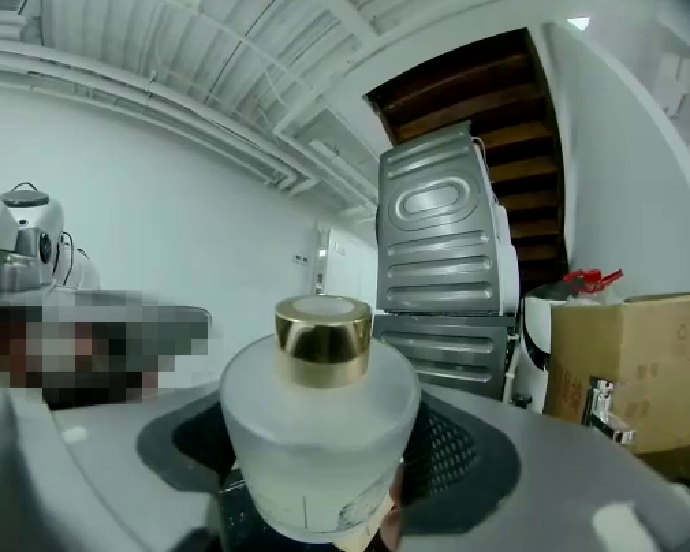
| farther target (the spot at pixel <183, 276>, the spot at pixel <234, 179>) | The spot at pixel <234, 179> |
| distance from camera to the spot at pixel <250, 167> | 5.8 feet |
| the spot at pixel <201, 207> distance from viewpoint | 5.0 feet |
| the spot at pixel <358, 100> observed depth | 4.1 feet |
| Distance (the spot at pixel <234, 257>, the spot at pixel <234, 179>) | 2.6 feet |
| farther from viewpoint the spot at pixel <294, 278> vs the spot at pixel <234, 257> | The spot at pixel <294, 278> |
